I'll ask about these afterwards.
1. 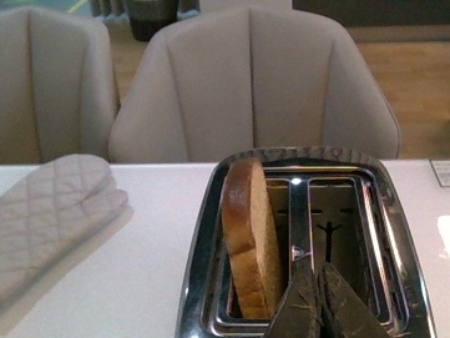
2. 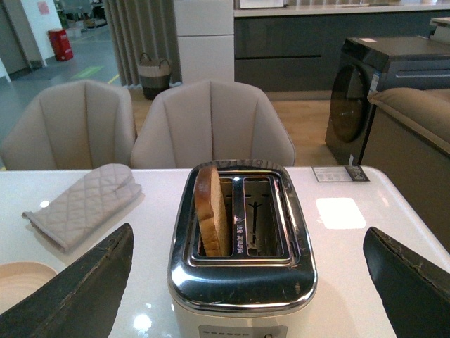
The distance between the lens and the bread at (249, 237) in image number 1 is 0.30 metres.
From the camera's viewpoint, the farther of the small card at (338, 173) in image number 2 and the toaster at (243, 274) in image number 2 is the small card.
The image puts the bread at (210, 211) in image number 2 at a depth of 0.31 metres.
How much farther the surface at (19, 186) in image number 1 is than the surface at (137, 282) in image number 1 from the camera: 0.12 metres.
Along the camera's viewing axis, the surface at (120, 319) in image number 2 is 0.43 metres out.
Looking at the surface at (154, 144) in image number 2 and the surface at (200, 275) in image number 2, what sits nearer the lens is the surface at (200, 275) in image number 2.
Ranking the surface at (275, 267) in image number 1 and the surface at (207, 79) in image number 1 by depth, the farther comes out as the surface at (207, 79) in image number 1.
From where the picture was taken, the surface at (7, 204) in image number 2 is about 0.66 metres away.
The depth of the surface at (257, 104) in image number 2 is 0.89 metres.
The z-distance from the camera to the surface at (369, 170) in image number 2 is 0.75 metres.
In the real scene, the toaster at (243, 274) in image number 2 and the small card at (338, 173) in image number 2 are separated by 0.56 metres, point to point.
